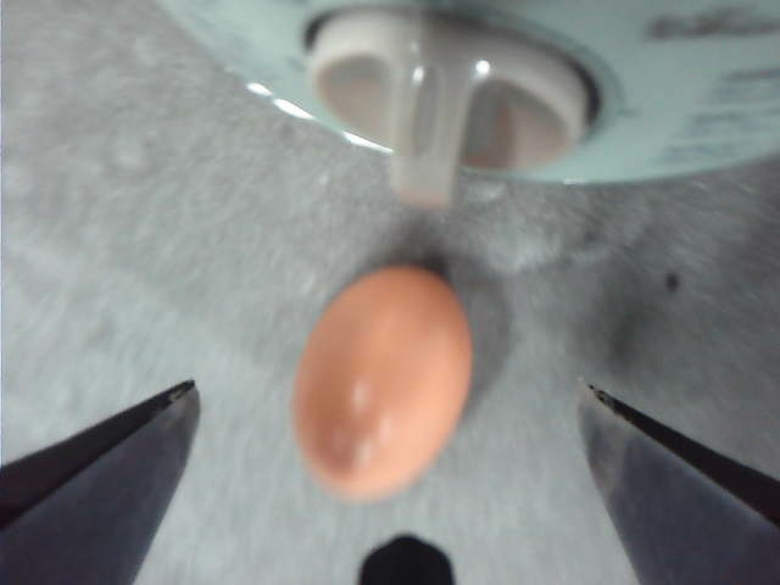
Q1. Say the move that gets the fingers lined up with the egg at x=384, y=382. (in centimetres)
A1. 0.3 centimetres to the left / 0.7 centimetres up

